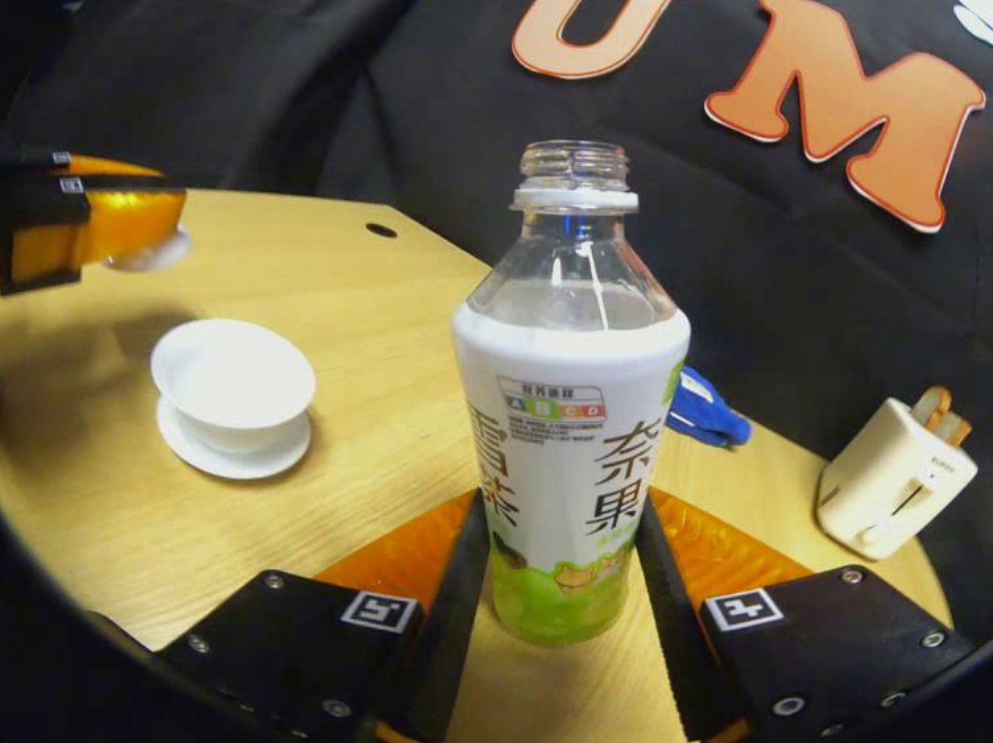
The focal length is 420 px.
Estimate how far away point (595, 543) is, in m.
0.10
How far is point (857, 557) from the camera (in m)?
0.27
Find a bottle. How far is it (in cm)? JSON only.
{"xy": [569, 320], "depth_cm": 8.6}
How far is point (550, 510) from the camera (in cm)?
9.9
